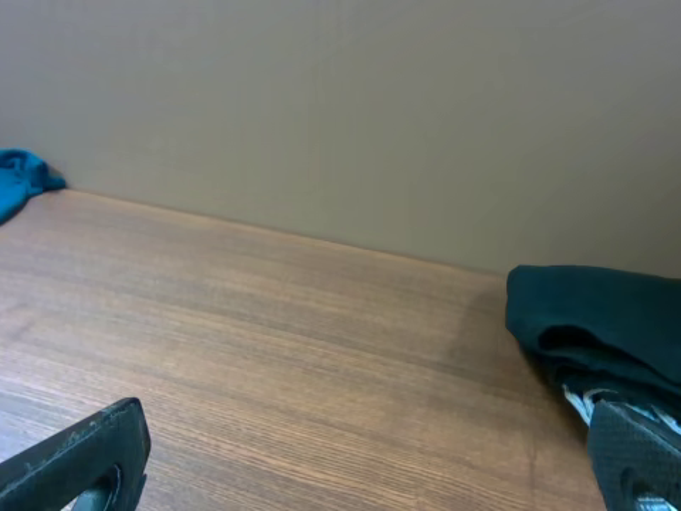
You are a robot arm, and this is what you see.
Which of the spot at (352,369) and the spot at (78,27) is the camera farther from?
The spot at (78,27)
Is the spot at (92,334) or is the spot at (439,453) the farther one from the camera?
The spot at (92,334)
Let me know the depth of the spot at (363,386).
Approx. 39.2 cm
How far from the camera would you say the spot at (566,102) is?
Approx. 49.7 cm
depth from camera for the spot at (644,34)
Approx. 44.6 cm
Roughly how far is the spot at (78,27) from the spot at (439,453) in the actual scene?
Approx. 68.8 cm
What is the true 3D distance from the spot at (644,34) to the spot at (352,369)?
Approx. 44.9 cm
